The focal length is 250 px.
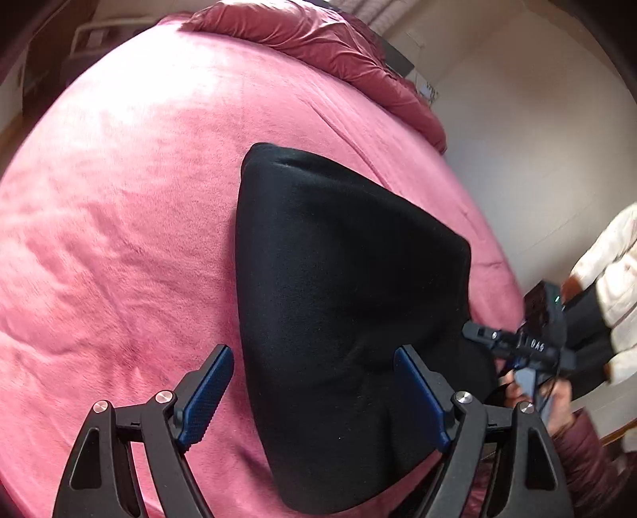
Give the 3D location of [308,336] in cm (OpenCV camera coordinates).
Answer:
(-0.2, 3.6, 14.7)

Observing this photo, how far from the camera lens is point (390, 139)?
0.66 meters

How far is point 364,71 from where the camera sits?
834 millimetres

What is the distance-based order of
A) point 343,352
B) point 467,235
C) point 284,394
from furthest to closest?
point 467,235 → point 343,352 → point 284,394

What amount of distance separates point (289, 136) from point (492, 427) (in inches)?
15.95

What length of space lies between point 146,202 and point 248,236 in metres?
0.11

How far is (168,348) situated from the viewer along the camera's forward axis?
13.9 cm

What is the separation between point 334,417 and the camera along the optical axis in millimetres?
136

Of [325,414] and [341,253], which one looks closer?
[325,414]

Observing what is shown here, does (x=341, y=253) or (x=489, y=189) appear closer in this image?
(x=341, y=253)

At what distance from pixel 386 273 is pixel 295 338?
0.336 feet

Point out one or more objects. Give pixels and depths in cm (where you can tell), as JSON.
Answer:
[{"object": "rumpled duvet", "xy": [319, 44]}, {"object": "pink bed", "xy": [120, 239], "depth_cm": 14.5}, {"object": "pants", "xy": [342, 311], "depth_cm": 16.8}]

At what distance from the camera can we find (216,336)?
0.16 m

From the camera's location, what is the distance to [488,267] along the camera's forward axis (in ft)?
2.31

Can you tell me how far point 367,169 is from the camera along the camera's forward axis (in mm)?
420

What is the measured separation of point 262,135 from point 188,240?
214 millimetres

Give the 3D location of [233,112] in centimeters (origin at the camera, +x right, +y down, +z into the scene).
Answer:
(-11.8, -24.9, 29.5)

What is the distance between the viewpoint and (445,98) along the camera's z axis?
5.365 ft
